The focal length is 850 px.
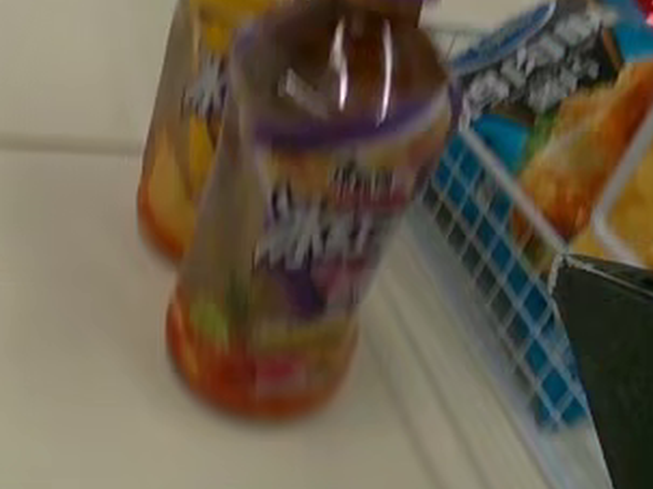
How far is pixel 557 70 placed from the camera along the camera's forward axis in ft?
1.08

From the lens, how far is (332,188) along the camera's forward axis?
0.698 feet

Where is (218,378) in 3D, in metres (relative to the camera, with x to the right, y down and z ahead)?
(-0.033, 0.041, 0.260)

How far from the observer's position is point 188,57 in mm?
268

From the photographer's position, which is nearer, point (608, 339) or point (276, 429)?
point (608, 339)

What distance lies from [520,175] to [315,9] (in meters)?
0.13

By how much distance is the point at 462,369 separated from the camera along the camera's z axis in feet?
1.05

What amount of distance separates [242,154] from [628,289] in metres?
0.14

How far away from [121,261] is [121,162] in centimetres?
6.1

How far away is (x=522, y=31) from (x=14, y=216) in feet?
0.71

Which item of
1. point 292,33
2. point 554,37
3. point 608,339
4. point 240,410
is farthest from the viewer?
point 554,37

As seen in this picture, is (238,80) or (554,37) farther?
(554,37)

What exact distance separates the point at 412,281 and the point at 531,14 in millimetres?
121

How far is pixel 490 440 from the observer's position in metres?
0.30

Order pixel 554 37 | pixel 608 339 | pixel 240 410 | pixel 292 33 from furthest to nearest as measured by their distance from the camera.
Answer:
pixel 554 37
pixel 240 410
pixel 292 33
pixel 608 339

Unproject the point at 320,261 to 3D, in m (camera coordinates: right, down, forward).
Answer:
(-0.002, 0.004, 0.230)

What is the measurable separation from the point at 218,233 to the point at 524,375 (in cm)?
13.2

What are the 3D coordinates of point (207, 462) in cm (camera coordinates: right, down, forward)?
(-3.6, 6.6, 25.8)

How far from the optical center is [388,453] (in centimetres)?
28.1

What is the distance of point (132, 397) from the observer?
0.879 feet

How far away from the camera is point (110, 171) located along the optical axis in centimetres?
34.9

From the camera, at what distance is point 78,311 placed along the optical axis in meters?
0.29

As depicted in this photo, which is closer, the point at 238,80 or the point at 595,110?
the point at 238,80
